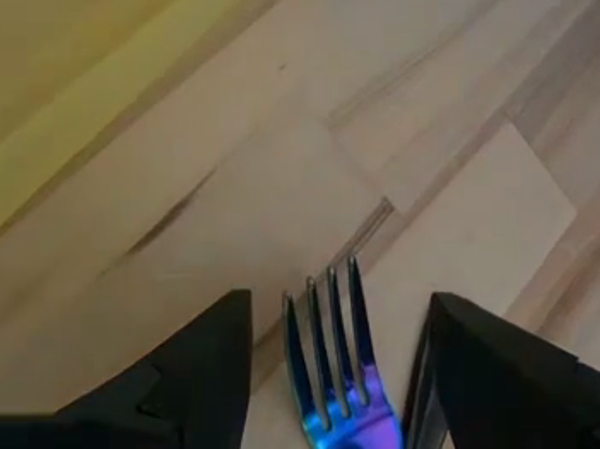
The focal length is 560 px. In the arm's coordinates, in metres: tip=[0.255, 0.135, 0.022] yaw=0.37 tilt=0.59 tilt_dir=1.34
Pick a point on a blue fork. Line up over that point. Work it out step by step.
Blue fork: pixel (344, 410)
Spot straight below the gripper: (295, 316)
Offset right in the image: about 0.013 m
Offset up in the image: about -0.025 m
Image right, in the arm's axes = (cos(yaw), sin(yaw)) = (cos(0.37), sin(0.37)) = (0.932, 0.362)
Image up, in the arm's axes = (-sin(yaw), cos(yaw)) = (-0.362, 0.932)
Move = offset right * image right + offset up * image up = 0.013 * (0.932, 0.362) + (-0.025) * (-0.362, 0.932) = (0.021, -0.019) m
Target = tip + move = (0.255, 0.135) + (0.021, -0.019) = (0.276, 0.116) m
Distance to move = sqrt(0.021^2 + (-0.019)^2) = 0.028 m
Lined up before the move (within 0.02 m)? 0.028 >= 0.02, so no
